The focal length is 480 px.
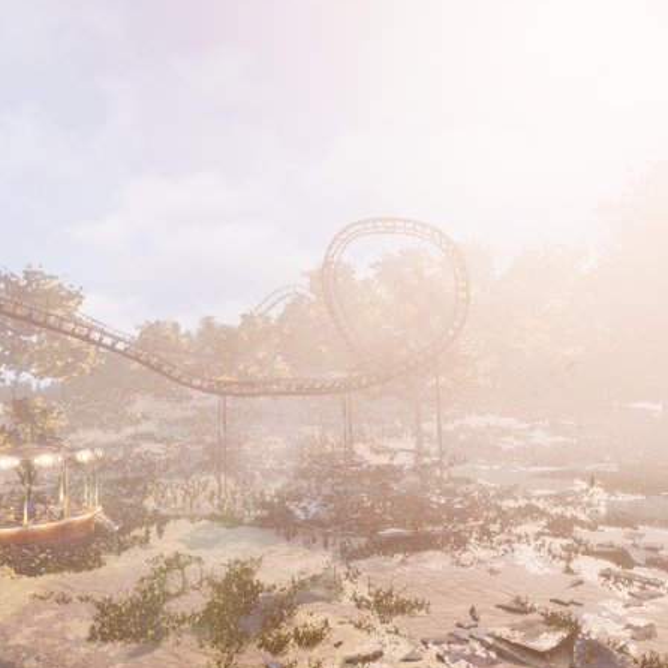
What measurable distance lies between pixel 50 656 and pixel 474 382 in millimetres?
42406

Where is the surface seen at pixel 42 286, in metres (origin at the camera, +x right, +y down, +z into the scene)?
(-34.47, -5.25, 57.50)

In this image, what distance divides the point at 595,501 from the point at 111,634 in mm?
29394

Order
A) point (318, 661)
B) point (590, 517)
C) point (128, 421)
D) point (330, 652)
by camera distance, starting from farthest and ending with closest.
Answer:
1. point (128, 421)
2. point (590, 517)
3. point (330, 652)
4. point (318, 661)

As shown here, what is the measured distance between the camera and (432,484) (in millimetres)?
38954

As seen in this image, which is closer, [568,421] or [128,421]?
[128,421]

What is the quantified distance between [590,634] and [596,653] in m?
0.91

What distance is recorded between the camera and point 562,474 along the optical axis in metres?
40.8

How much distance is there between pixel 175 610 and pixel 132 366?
219 ft

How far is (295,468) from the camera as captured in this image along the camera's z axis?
4942 centimetres

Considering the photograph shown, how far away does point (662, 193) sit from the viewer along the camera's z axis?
70.7 m

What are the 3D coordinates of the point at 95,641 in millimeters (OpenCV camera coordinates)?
(-7419, 9609, 14072)

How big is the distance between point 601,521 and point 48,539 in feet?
105

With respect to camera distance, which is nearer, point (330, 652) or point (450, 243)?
point (330, 652)

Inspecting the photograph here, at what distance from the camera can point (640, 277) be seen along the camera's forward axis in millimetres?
68343

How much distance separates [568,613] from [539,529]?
431 inches

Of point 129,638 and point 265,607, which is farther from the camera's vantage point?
point 265,607

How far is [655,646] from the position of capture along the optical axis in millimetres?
13403

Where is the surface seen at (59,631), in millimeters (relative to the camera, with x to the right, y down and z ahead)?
(-9074, 9868, 14990)

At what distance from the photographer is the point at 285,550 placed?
23.9 metres

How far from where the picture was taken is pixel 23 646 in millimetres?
14090

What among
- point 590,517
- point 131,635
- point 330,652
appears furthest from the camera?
point 590,517

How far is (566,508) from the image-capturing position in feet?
99.7
